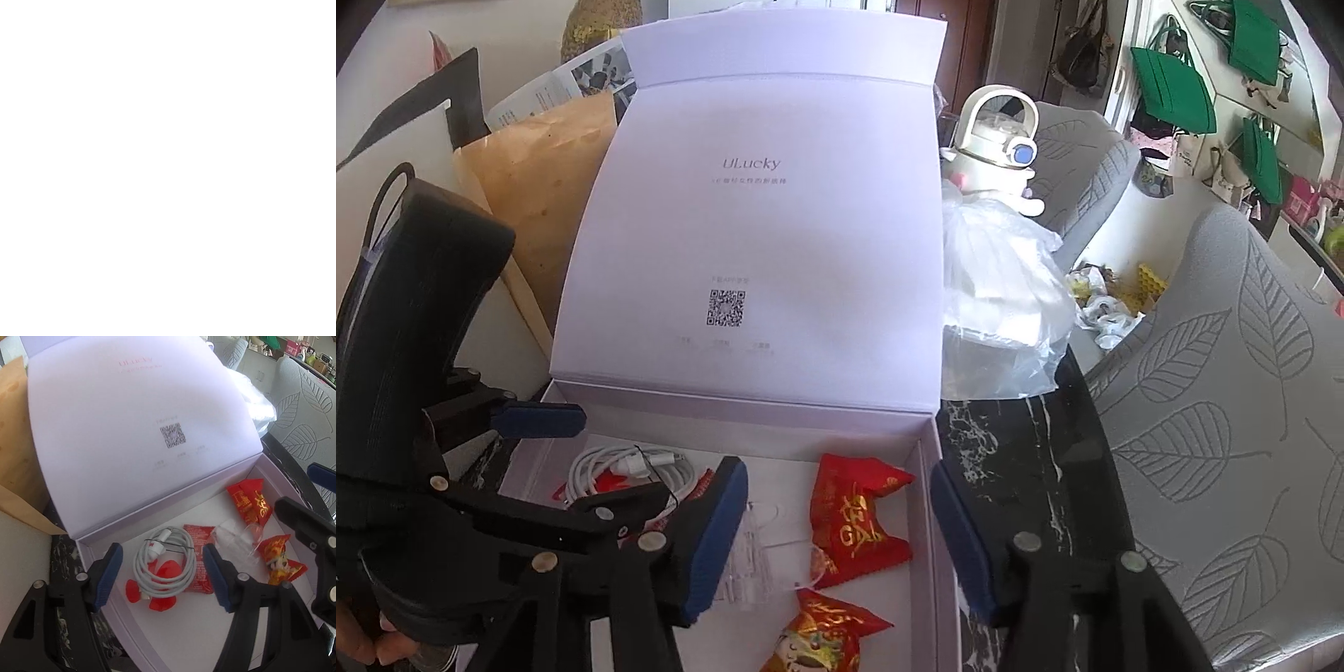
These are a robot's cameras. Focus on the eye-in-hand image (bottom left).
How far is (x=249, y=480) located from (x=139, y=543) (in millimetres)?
148

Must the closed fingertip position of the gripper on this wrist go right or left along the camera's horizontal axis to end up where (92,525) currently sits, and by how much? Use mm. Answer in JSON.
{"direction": "left", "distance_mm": 55}

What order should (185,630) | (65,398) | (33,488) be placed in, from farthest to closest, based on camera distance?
1. (33,488)
2. (185,630)
3. (65,398)

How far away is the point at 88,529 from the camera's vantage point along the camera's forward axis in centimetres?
11.3

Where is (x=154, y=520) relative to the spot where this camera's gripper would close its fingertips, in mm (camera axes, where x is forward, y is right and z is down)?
(26, -9, -17)

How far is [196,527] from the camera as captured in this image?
171 mm

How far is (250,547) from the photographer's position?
0.16 metres

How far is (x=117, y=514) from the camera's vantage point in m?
0.12

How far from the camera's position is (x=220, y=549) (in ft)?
0.53

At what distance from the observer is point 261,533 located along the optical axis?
161 millimetres

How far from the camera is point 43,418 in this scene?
3.47 inches

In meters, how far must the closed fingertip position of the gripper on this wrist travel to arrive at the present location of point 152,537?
0.03

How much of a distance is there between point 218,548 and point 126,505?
10.9 cm

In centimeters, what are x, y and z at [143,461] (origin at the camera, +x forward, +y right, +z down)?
(12.0, -1.9, -3.3)

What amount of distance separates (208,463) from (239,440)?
0.05 m

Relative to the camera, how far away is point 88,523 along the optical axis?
4.43 inches

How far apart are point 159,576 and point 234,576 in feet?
0.22

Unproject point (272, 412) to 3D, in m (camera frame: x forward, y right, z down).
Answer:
(0.161, 0.150, -0.128)

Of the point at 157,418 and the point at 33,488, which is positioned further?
the point at 33,488

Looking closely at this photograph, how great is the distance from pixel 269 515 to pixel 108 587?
0.625 ft

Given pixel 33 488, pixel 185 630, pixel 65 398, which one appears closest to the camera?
pixel 65 398

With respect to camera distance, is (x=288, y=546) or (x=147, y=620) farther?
(x=288, y=546)

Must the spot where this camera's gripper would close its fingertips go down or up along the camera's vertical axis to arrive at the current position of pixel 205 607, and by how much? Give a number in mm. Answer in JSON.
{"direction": "down", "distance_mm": 75}

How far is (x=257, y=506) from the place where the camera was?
15.6 cm

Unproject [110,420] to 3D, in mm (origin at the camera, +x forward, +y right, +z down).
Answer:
(108, -45, -67)

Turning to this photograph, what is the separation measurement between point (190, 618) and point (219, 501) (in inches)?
5.52
